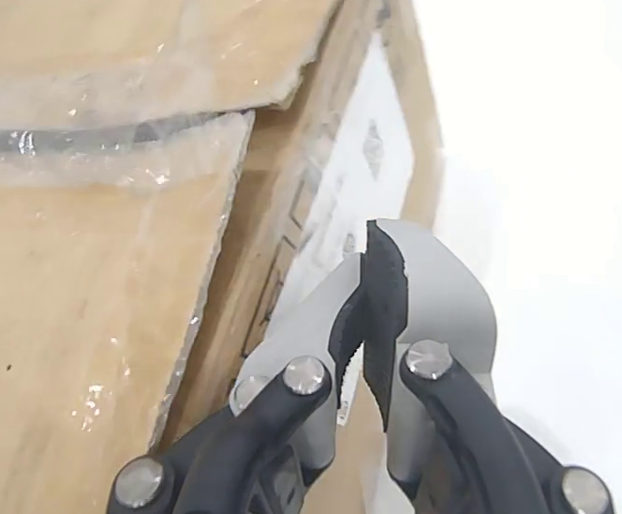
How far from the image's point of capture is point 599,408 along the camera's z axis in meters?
0.197

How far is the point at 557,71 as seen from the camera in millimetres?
284

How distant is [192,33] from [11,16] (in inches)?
5.07

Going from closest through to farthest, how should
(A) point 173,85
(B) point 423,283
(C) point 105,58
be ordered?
(B) point 423,283
(A) point 173,85
(C) point 105,58

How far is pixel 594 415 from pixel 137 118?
22.6 centimetres

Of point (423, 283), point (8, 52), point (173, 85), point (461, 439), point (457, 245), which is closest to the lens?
point (461, 439)

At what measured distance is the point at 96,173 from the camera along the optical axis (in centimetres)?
14.1

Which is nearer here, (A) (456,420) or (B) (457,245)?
(A) (456,420)

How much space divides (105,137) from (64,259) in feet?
0.127

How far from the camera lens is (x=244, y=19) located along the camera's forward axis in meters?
0.146

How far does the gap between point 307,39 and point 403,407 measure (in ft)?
0.336

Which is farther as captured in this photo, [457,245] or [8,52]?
[457,245]

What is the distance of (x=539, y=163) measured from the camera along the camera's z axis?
0.863 feet

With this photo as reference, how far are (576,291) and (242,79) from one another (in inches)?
7.75

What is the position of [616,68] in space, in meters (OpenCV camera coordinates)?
(0.199, -0.125, 0.268)

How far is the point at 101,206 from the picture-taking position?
5.32 inches

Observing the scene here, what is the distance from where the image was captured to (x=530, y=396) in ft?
0.695

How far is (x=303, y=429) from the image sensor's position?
3.22 inches

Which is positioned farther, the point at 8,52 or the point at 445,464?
the point at 8,52

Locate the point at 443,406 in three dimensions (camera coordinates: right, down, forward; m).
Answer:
(0.022, 0.026, 0.076)

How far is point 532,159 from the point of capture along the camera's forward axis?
0.266m

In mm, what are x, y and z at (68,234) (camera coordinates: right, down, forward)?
(-69, -6, 136)

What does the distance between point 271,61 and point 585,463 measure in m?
0.213
